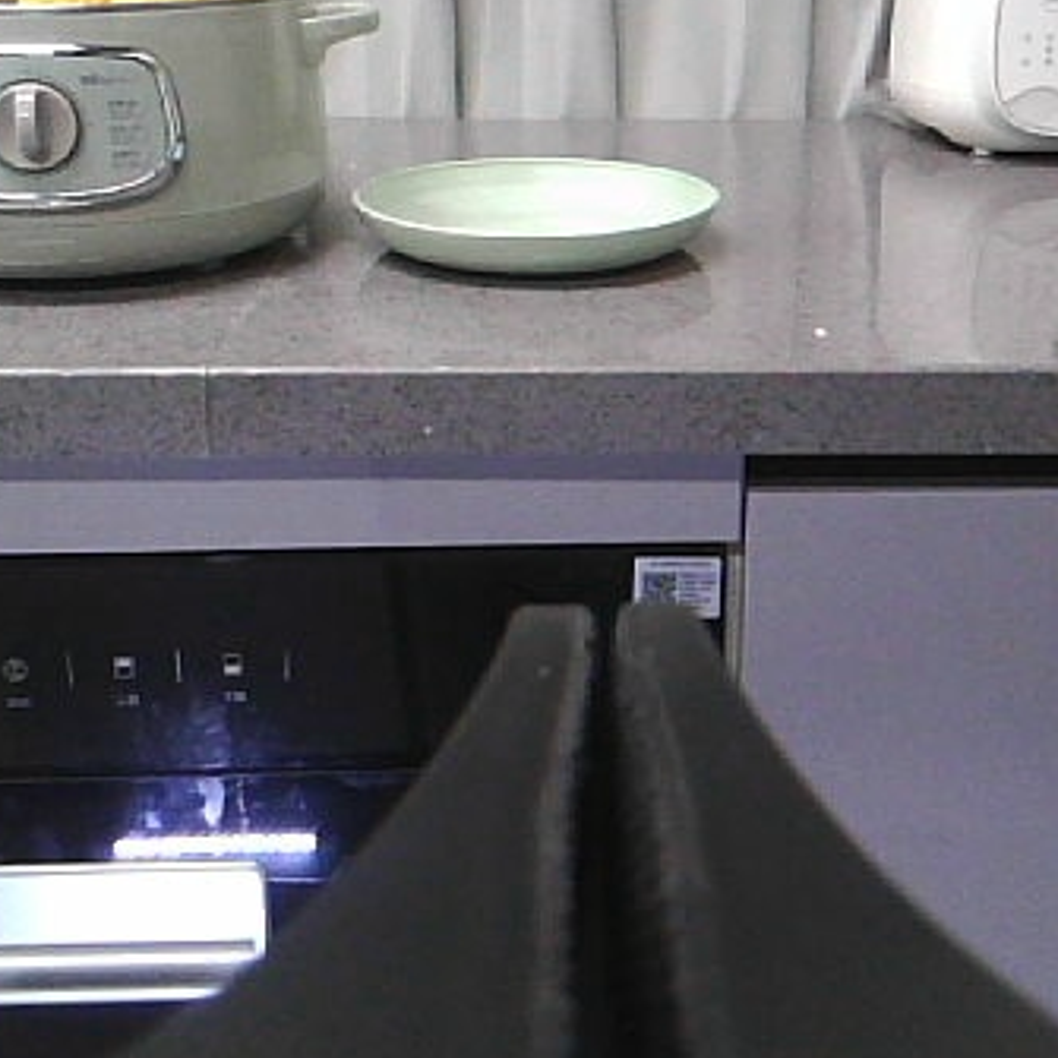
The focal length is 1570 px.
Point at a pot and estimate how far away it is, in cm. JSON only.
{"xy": [11, 140], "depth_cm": 68.8}
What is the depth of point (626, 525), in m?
0.684
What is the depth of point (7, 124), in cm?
68.7
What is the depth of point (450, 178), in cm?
89.9
